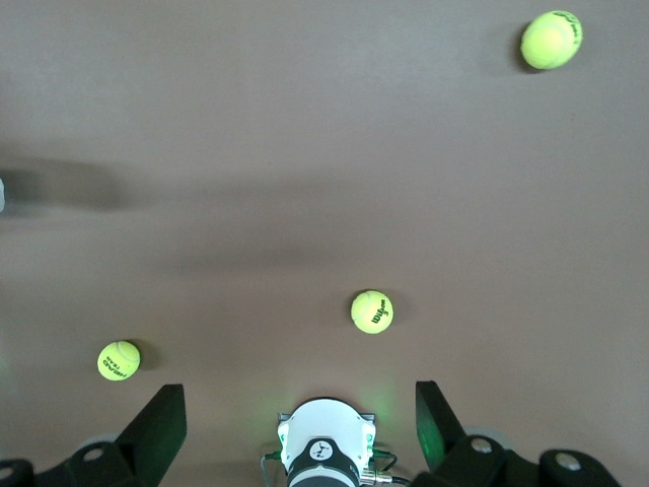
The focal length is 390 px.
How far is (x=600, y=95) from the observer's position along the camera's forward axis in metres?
0.548

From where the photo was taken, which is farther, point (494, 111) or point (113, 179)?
point (113, 179)

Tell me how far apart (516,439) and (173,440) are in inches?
31.93

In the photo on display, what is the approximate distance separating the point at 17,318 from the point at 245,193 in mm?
509

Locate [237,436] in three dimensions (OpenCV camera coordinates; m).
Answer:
(-0.181, 0.389, 0.792)

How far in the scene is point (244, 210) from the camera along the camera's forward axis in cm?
63.4

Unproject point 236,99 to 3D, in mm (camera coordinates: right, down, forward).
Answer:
(-133, -215, 578)

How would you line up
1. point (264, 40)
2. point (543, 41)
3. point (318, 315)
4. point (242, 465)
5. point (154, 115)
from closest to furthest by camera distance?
point (543, 41)
point (264, 40)
point (154, 115)
point (318, 315)
point (242, 465)

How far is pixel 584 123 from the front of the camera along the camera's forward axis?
562 millimetres

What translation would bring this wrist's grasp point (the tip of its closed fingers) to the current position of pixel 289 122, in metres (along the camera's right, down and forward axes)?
(-0.045, -0.243, 0.421)

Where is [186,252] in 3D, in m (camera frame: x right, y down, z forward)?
(-0.238, 0.012, 0.664)

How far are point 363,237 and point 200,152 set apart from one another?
0.289 meters

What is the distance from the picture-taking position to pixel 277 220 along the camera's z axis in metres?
0.637

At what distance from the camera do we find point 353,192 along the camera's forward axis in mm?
615

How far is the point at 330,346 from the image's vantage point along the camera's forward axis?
711mm

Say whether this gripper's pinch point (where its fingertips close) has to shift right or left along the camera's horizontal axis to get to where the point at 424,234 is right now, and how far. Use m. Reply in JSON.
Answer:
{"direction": "right", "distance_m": 0.167}

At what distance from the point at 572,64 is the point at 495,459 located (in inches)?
24.07

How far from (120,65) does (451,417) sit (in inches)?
25.49

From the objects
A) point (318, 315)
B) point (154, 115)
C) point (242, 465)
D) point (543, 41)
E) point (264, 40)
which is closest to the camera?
point (543, 41)

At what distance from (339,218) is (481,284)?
0.862 feet

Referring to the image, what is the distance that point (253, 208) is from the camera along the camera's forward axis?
63.2cm

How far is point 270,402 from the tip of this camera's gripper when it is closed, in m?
0.651

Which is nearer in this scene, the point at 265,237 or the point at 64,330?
the point at 265,237

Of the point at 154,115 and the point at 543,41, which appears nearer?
the point at 543,41

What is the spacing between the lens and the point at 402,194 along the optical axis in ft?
2.005

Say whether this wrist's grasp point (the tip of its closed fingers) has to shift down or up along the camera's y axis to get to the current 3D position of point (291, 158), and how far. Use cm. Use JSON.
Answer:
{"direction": "up", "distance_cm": 19.2}

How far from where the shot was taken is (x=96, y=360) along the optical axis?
74.8cm
